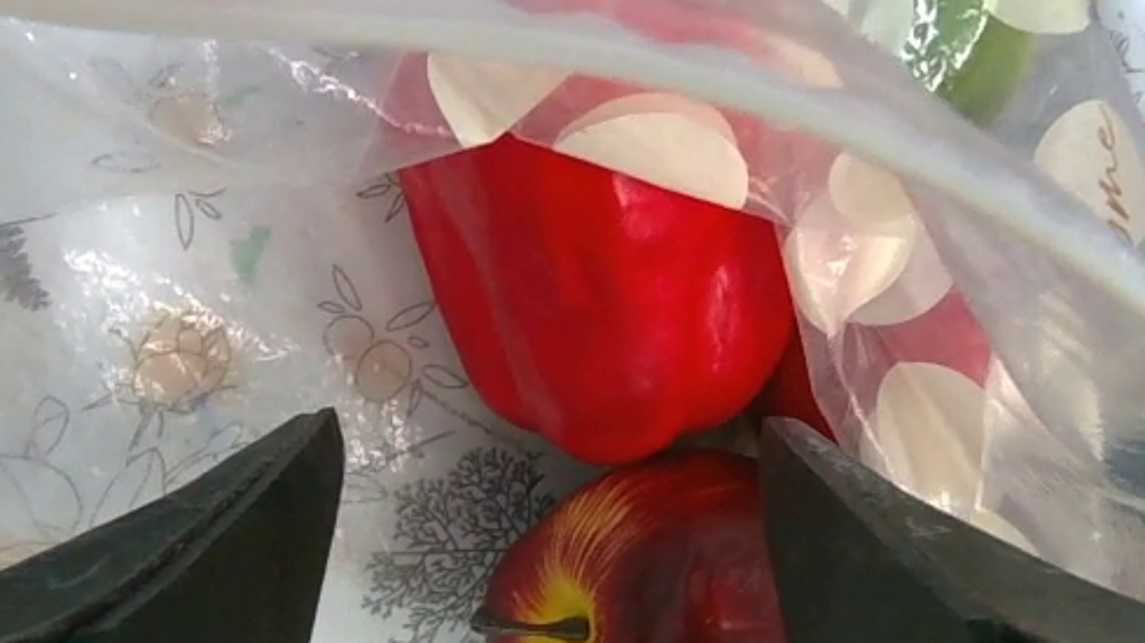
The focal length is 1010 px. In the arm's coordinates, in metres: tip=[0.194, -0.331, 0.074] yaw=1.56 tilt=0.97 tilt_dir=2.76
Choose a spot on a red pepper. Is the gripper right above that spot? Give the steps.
Red pepper: pixel (608, 281)
Going straight down, the gripper lands at: (403, 406)
Gap right in the picture ≈ 0.011 m
Gap up in the picture ≈ 0.024 m
Picture right, in the arm's axes = (cos(yaw), sin(yaw)) = (cos(1.56), sin(1.56)) = (0.011, 1.000)
Picture up, in the arm's axes = (-sin(yaw), cos(yaw)) = (-1.000, 0.011)
Move = gap right · picture right + gap up · picture up = 0.011 · (0.011, 1.000) + 0.024 · (-1.000, 0.011) = (-0.024, 0.011) m
Target = tip + move = (0.194, -0.331) + (-0.024, 0.011) = (0.170, -0.320) m
Length of the move = √((-0.024)² + 0.011²) = 0.026 m
Lined up (within 0.02 m)? 0.026 ≥ 0.02, so no
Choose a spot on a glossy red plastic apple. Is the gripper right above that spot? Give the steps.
Glossy red plastic apple: pixel (627, 620)
Going straight down, the gripper lands at: (403, 406)
Gap right in the picture ≈ 0.013 m
Gap up in the picture ≈ -0.028 m
Picture right, in the arm's axes = (cos(yaw), sin(yaw)) = (cos(1.56), sin(1.56)) = (0.011, 1.000)
Picture up, in the arm's axes = (-sin(yaw), cos(yaw)) = (-1.000, 0.011)
Move = gap right · picture right + gap up · picture up = 0.013 · (0.011, 1.000) + (-0.028) · (-1.000, 0.011) = (0.028, 0.013) m
Target = tip + move = (0.194, -0.331) + (0.028, 0.013) = (0.222, -0.318) m
Length of the move = √(0.028² + 0.013²) = 0.031 m
Lined up (within 0.02 m)? 0.031 ≥ 0.02, so no
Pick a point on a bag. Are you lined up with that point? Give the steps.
Bag: pixel (50, 258)
Going straight down, the gripper lands at: (403, 406)
Gap right in the picture ≈ -0.065 m
Gap up in the picture ≈ 0.028 m
Picture right, in the arm's axes = (cos(yaw), sin(yaw)) = (cos(1.56), sin(1.56)) = (0.011, 1.000)
Picture up, in the arm's axes = (-sin(yaw), cos(yaw)) = (-1.000, 0.011)
Move = gap right · picture right + gap up · picture up = -0.065 · (0.011, 1.000) + 0.028 · (-1.000, 0.011) = (-0.029, -0.065) m
Target = tip + move = (0.194, -0.331) + (-0.029, -0.065) = (0.165, -0.396) m
Length of the move = √((-0.029)² + (-0.065)²) = 0.071 m
Lined up (within 0.02 m)? 0.071 ≥ 0.02, so no
